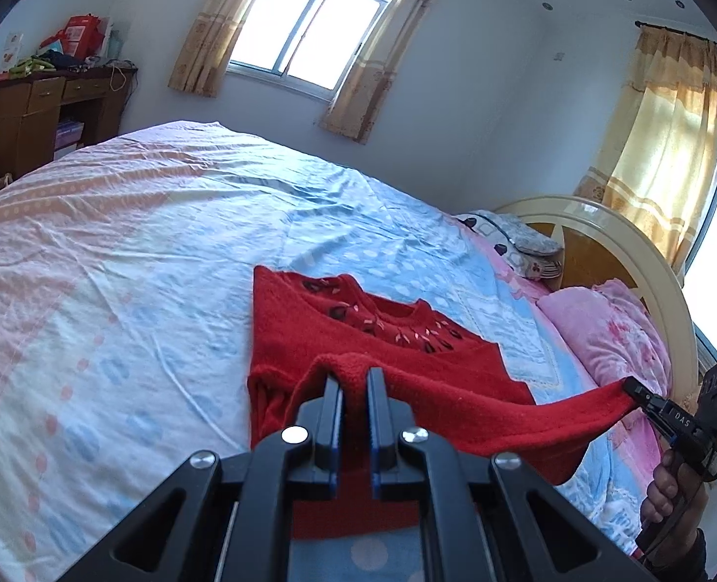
In this image, the depth of point (255, 160) is roughly 808 millimeters.
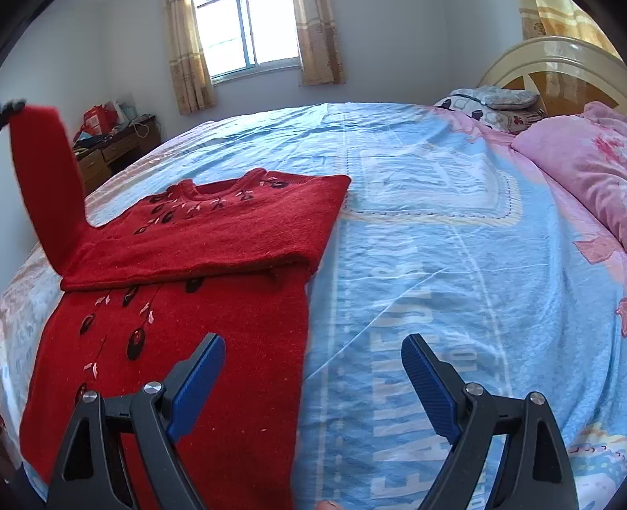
In this image, the depth of point (273, 190) is roughly 328 millimeters.
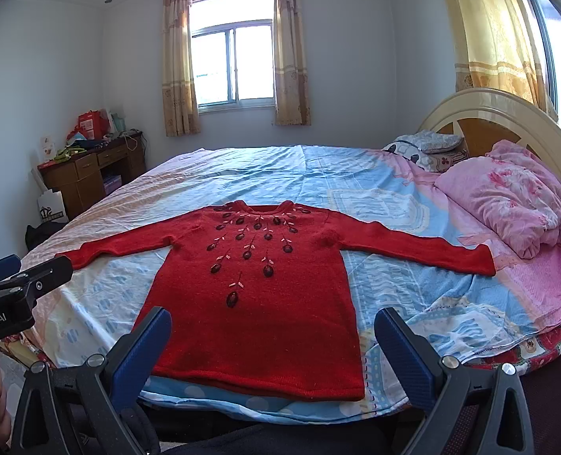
In this image, the depth of point (361, 278) is roughly 424 millimeters.
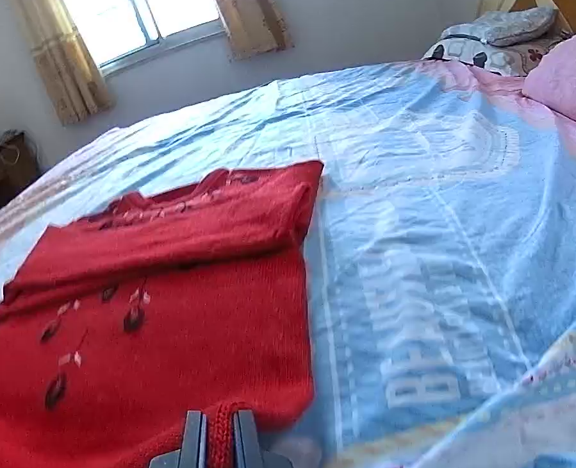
In this image, the depth of point (436, 172) is roughly 437 millimeters.
